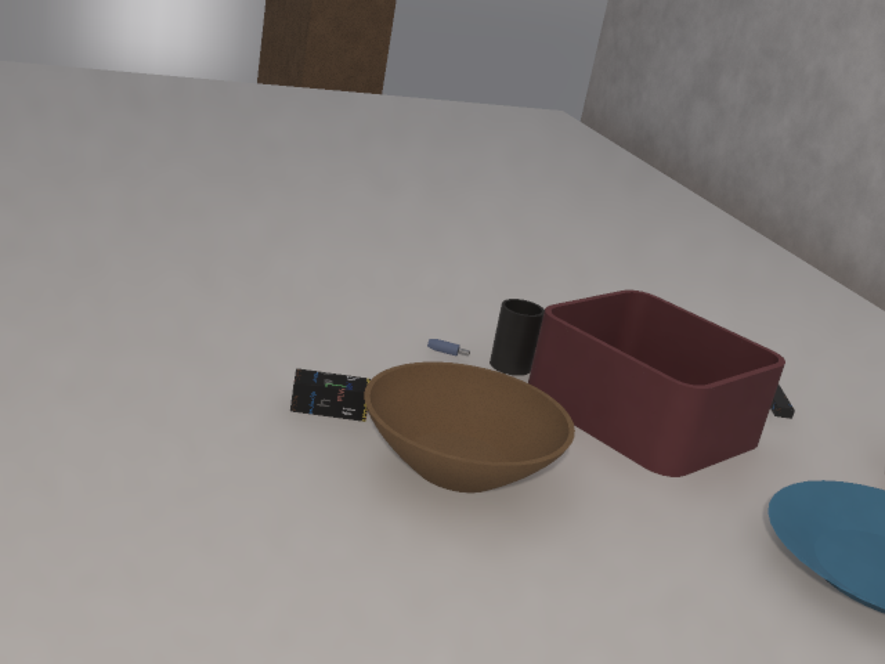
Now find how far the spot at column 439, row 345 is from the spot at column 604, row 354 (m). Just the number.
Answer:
0.179
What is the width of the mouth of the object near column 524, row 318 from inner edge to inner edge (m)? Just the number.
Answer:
0.034
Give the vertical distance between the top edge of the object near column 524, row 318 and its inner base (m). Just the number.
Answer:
0.054
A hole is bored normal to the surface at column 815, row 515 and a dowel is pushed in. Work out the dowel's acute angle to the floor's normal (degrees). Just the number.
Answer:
28
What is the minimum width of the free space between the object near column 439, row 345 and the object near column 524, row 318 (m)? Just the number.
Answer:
0.019
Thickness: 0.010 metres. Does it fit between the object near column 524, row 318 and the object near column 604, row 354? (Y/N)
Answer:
Y
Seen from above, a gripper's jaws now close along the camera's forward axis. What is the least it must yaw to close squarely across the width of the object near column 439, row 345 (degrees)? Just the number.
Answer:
13
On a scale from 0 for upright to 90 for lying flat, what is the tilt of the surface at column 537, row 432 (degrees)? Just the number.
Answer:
41
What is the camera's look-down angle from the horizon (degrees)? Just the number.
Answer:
23
